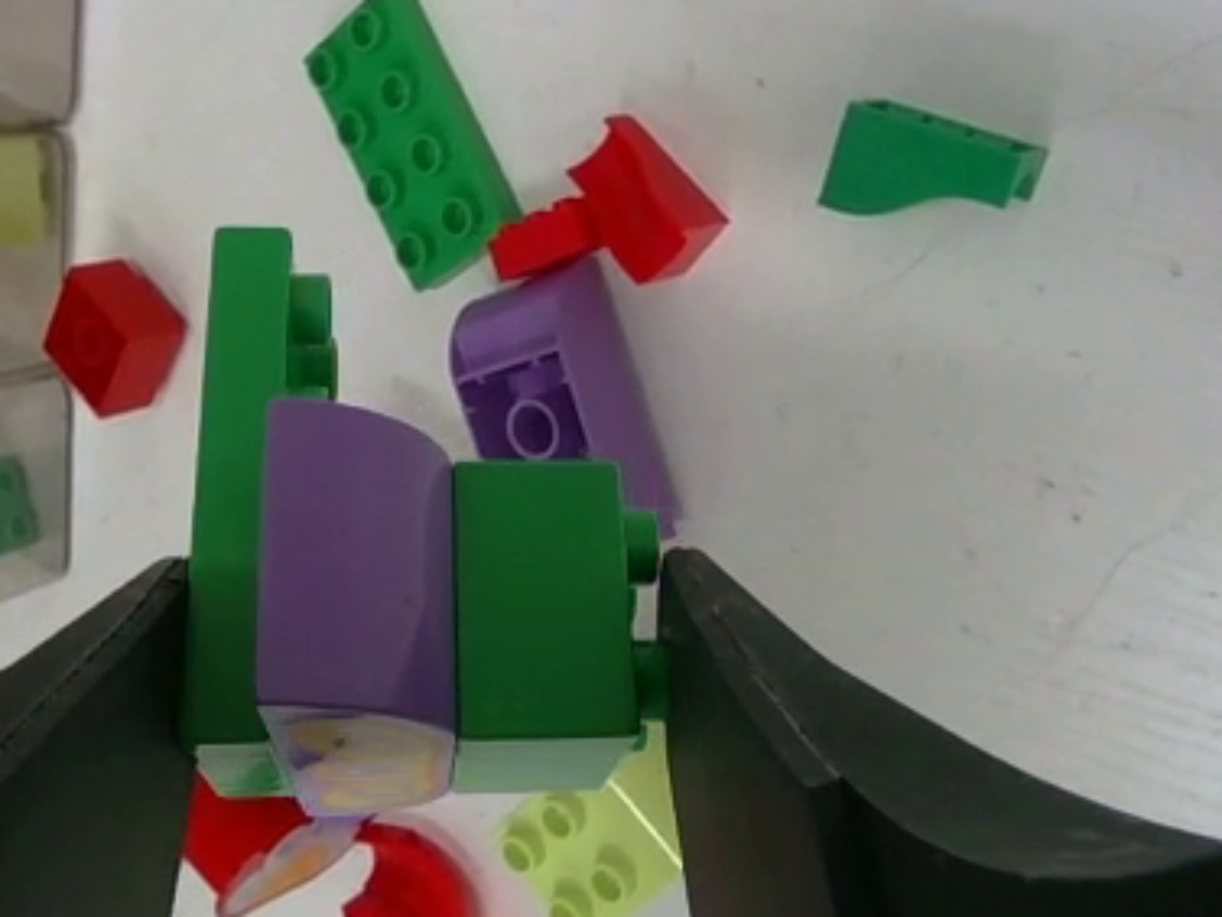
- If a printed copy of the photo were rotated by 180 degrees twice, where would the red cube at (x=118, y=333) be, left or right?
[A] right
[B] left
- [B] left
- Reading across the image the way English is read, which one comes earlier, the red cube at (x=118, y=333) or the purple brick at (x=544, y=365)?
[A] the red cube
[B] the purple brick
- [A] the red cube
